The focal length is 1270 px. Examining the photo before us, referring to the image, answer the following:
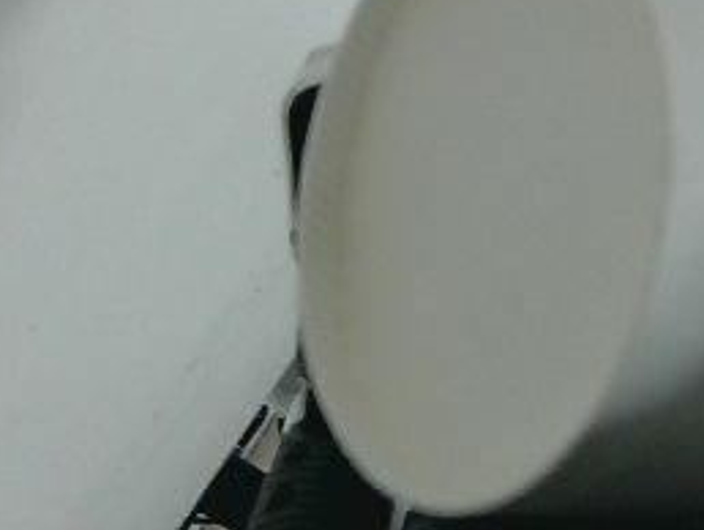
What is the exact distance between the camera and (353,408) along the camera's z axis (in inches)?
5.04

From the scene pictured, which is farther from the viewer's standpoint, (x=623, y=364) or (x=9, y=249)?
(x=9, y=249)

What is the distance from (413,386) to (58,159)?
0.164 m

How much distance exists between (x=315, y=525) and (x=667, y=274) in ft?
0.224

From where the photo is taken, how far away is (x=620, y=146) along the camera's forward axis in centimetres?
10.1

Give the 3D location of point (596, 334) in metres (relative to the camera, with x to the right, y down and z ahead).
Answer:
(0.020, 0.006, 0.102)

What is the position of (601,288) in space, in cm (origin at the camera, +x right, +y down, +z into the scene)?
(2.0, 0.2, 10.2)

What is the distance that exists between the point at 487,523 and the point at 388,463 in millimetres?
14

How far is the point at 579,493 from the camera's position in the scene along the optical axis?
0.356 ft

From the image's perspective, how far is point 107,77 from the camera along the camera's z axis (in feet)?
0.873

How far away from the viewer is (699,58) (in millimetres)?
98

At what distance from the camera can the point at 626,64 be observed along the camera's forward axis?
0.330ft

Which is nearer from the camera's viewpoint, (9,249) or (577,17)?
(577,17)

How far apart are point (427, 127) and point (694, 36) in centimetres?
3.1

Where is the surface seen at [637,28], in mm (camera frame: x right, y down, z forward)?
(23, -19, 100)

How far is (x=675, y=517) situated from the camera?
0.374 ft

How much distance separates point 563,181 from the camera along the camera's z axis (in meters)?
0.106

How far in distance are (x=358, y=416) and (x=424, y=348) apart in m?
0.012

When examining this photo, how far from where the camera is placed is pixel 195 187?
0.348 meters

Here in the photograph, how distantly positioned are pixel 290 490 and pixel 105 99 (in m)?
0.136
